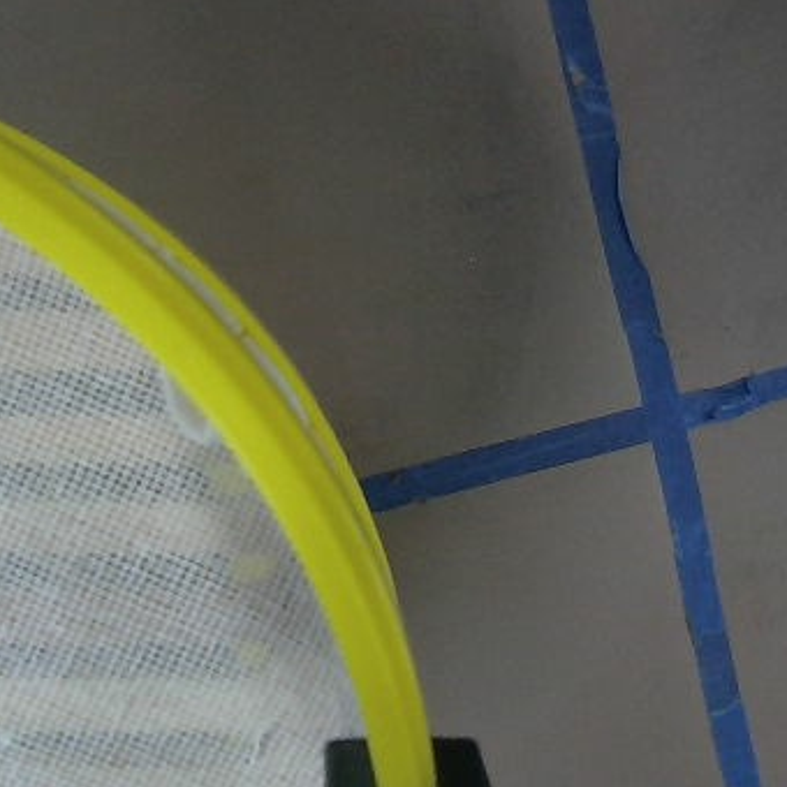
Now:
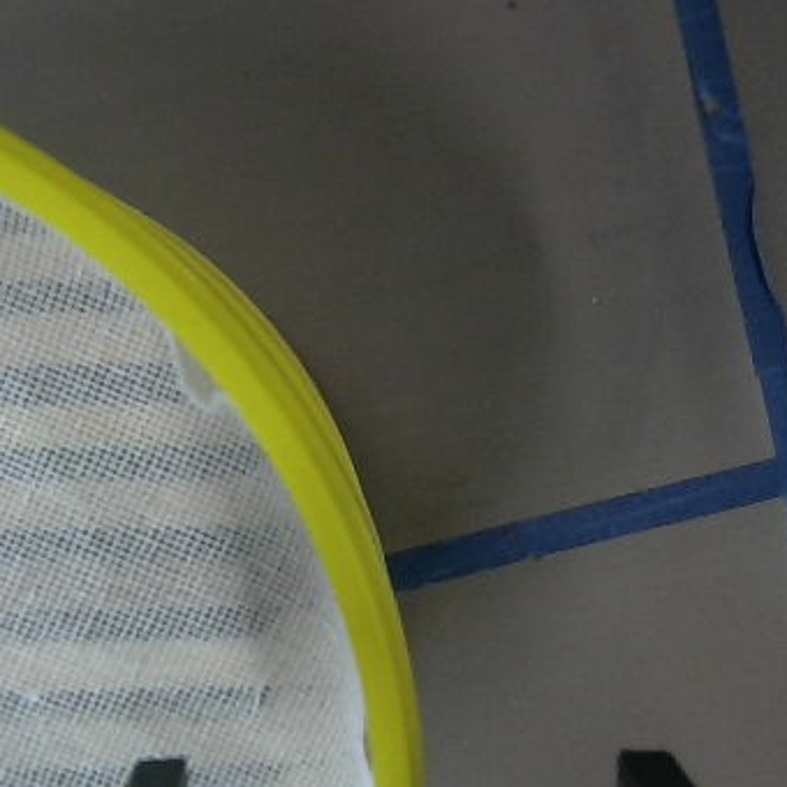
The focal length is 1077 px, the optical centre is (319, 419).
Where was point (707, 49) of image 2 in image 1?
[574, 25]
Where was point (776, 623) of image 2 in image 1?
[645, 560]
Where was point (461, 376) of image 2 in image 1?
[350, 333]
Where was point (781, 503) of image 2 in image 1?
[648, 448]
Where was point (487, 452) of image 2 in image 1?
[375, 404]
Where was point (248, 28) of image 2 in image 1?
[144, 6]
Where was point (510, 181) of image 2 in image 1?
[392, 150]
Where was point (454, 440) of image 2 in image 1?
[345, 393]
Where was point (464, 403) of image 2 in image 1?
[353, 359]
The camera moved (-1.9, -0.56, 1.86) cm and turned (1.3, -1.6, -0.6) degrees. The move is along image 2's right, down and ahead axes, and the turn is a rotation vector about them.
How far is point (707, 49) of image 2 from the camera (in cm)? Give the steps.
Match in image 1: (574, 25)
Lens distortion: small
With the camera's turn undone = (574, 25) rotated by (-1.3, 1.6, 0.6) degrees = (608, 53)
Parallax in x = 608 − 707 = -99 px
Pixels from centre = 608 − 319 = 289 px
Depth = (focal length × move right − pixels from centre × move ahead) / parallax = (1077 × (-1.9) − 289 × 1.86) / (-99) = (-2046.3 − 537.54) / (-99) = -2583.84 / (-99) = 26.1 cm
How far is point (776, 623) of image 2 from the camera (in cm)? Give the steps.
Match in image 1: (645, 560)
Lens distortion: small
With the camera's turn undone = (645, 560) rotated by (-1.3, 1.6, 0.6) degrees = (678, 590)
Parallax in x = 678 − 776 = -98 px
Pixels from centre = 678 − 319 = 359 px
Depth = (focal length × move right − pixels from centre × move ahead) / parallax = (1077 × (-1.9) − 359 × 1.86) / (-98) = (-2046.3 − 667.74) / (-98) = -2714.04 / (-98) = 27.7 cm
